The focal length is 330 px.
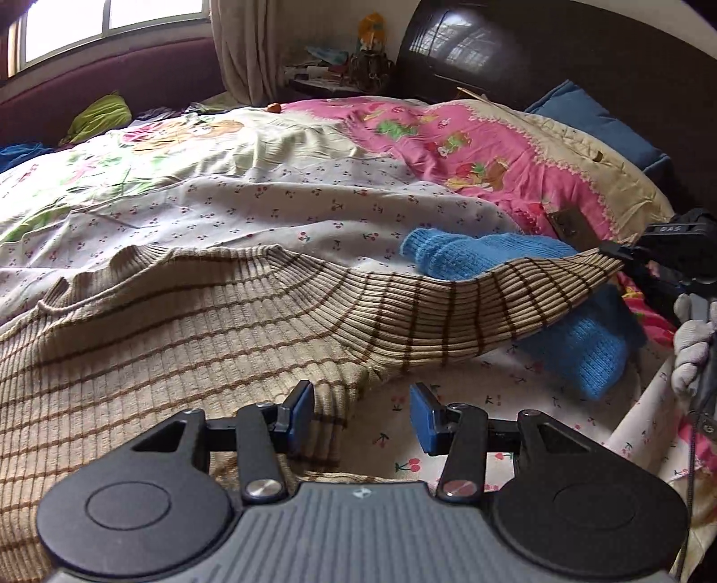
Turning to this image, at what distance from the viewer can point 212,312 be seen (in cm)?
26.8

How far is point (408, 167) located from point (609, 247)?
0.423 meters

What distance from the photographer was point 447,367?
0.268 metres

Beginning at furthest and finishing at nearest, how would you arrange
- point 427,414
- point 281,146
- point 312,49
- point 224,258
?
point 312,49 → point 281,146 → point 224,258 → point 427,414

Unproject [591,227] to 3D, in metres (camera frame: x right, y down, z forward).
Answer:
(0.378, -0.138, 0.442)

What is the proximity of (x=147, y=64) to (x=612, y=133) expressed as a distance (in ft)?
6.893

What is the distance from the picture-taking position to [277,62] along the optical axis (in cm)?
140.2

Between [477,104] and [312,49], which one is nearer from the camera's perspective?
[477,104]

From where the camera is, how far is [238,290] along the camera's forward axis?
0.290 metres

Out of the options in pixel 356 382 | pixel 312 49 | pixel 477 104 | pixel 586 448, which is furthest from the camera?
pixel 312 49

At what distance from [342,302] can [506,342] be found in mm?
145

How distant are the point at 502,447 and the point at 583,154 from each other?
653mm

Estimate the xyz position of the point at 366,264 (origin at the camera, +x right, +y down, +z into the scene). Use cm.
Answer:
(0.5, -5.0, 35.4)

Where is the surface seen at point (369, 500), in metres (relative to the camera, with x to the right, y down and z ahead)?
(0.002, 0.037, 0.057)

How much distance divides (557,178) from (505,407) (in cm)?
44.9

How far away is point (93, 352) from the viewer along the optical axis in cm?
21.3

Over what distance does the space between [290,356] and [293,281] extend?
90mm

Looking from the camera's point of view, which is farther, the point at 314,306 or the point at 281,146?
the point at 281,146

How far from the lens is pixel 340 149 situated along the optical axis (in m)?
0.588

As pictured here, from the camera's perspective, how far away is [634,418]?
0.193 metres

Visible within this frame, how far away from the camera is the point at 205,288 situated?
0.283m

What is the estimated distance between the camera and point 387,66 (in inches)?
44.01

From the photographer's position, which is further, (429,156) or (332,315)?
(429,156)
